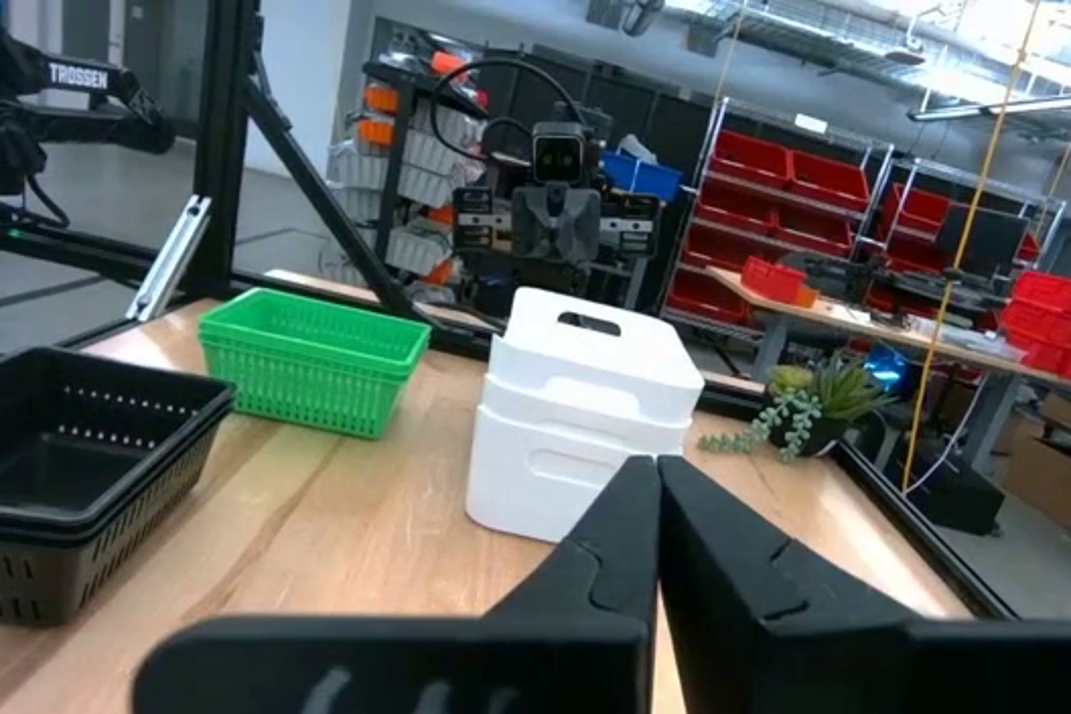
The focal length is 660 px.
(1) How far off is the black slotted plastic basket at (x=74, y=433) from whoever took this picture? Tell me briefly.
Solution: The distance between the lens and the black slotted plastic basket at (x=74, y=433) is 37.3 centimeters.
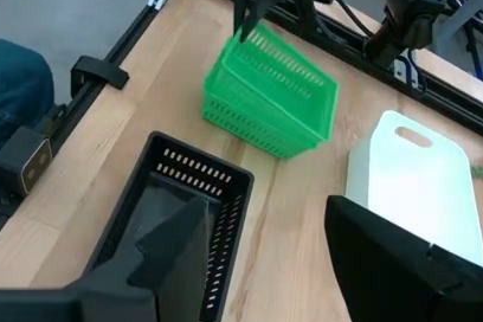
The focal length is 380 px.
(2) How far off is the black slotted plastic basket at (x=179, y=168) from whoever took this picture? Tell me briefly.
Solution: The distance between the lens and the black slotted plastic basket at (x=179, y=168) is 39.5 centimeters.
